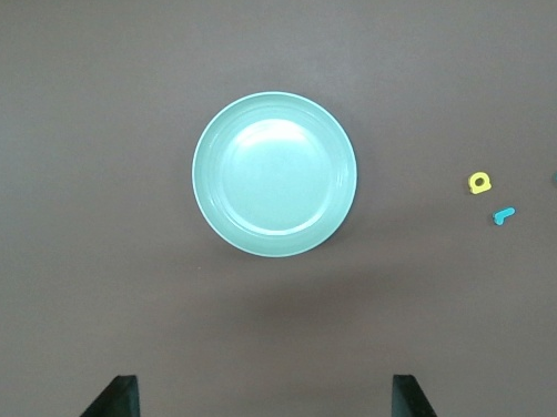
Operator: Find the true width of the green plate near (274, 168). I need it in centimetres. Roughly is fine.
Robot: I'd say 20 cm.
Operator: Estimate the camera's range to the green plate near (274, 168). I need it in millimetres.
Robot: Roughly 534 mm from the viewpoint.
